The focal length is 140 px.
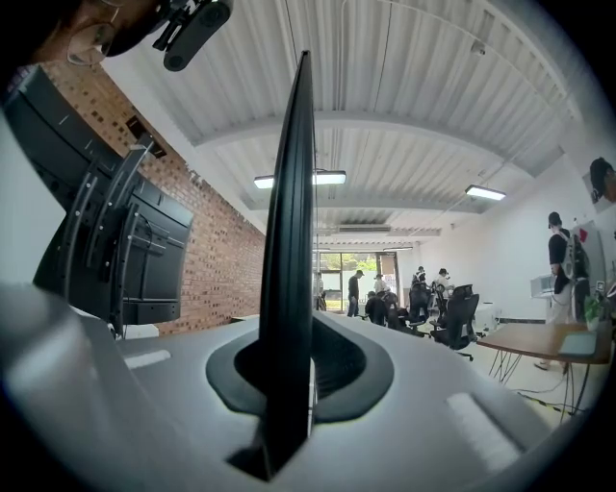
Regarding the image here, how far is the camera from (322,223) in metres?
3.481

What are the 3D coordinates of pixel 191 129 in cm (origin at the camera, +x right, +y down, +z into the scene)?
(-126.4, -123.4, 106.8)

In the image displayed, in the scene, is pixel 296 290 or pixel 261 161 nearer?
pixel 296 290

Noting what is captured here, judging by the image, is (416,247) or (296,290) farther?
(416,247)

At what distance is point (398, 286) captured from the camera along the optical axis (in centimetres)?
408.5

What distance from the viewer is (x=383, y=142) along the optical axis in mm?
1334

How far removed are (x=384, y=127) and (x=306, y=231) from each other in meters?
1.544

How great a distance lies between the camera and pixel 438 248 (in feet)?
11.262

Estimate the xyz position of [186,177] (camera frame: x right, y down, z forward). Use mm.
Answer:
(-1235, -669, 1145)

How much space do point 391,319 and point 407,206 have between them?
192.6 cm

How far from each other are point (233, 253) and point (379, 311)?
2.420 meters

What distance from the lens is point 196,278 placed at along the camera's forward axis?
1.357 meters

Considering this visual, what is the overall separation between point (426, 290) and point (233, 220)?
348.4 cm

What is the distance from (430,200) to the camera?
221.8 cm

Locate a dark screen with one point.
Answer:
(126, 240)

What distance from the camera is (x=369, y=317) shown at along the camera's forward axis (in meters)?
2.196

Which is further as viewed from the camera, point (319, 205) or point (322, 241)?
point (322, 241)

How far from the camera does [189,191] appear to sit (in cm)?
121.1
